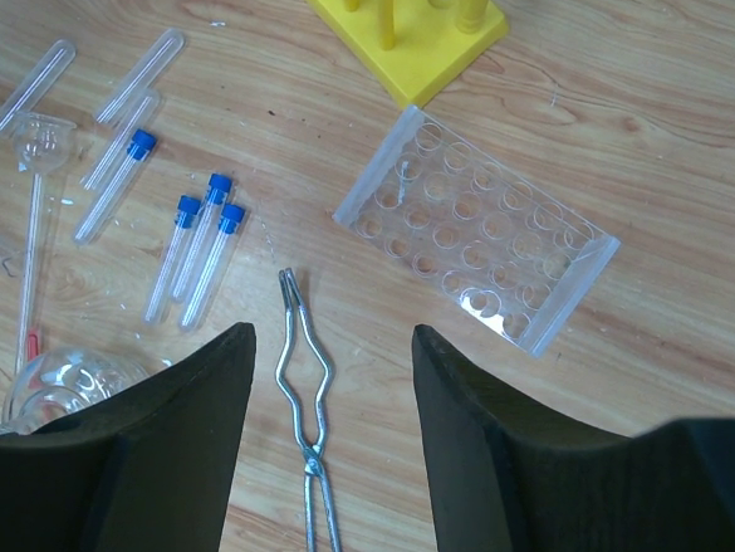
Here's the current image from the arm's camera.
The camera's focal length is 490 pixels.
Prompt: If you measured from the camera, how much farther would pixel (410, 293) be than pixel (437, 462)?
[A] 5.8 centimeters
[B] 18.8 centimeters
[C] 10.5 centimeters
Response: [B] 18.8 centimeters

Prompt: distance pixel (410, 293) and pixel (437, 462)
[A] 11.0 centimeters
[B] 19.1 centimeters
[C] 33.2 centimeters
[D] 6.3 centimeters
Response: [B] 19.1 centimeters

Prompt: How far from the camera would you say pixel (689, 245) is?
[A] 80.3 centimeters
[B] 17.0 centimeters
[C] 28.5 centimeters
[D] 47.8 centimeters
Response: [C] 28.5 centimeters

Prompt: please estimate depth for pixel (599, 142)
[A] 13.5 centimeters
[B] 19.7 centimeters
[C] 28.8 centimeters
Response: [C] 28.8 centimeters

Prompt: How far is pixel (118, 348) from where the picture was taken?
[A] 31.1 centimeters
[B] 49.5 centimeters
Response: [A] 31.1 centimeters

